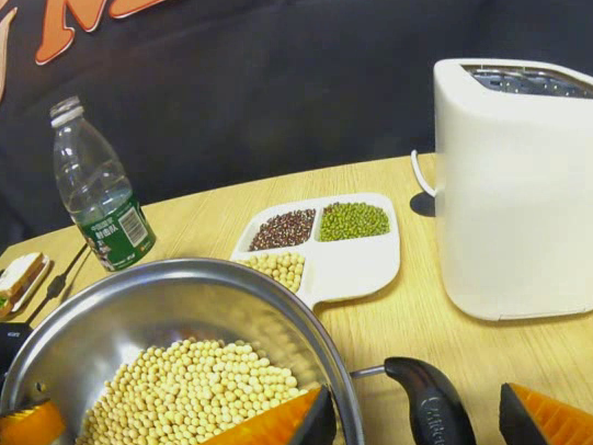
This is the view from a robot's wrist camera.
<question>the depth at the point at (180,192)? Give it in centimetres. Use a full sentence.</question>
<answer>The estimated depth of the point at (180,192) from the camera is 61.7 cm.</answer>
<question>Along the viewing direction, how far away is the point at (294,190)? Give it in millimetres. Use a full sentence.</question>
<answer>The point at (294,190) appears at a camera distance of 448 mm.</answer>
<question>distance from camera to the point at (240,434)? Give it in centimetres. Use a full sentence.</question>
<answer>The camera sees the point at (240,434) at a depth of 10.6 cm.</answer>
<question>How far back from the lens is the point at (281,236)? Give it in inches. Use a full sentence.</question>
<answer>In camera coordinates, the point at (281,236) has a depth of 13.4 in.</answer>
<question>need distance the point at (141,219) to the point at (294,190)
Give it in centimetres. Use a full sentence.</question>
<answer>The estimated distance from the point at (294,190) to the point at (141,219) is 21.0 cm.</answer>
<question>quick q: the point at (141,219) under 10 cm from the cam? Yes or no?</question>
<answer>no</answer>
